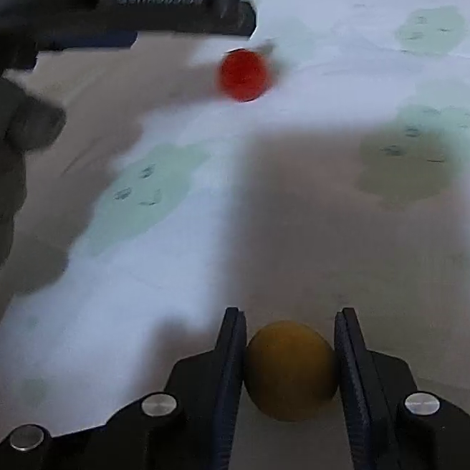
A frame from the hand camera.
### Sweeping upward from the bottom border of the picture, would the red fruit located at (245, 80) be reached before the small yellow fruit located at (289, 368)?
No.

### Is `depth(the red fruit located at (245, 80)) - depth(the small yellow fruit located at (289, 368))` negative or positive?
Positive.

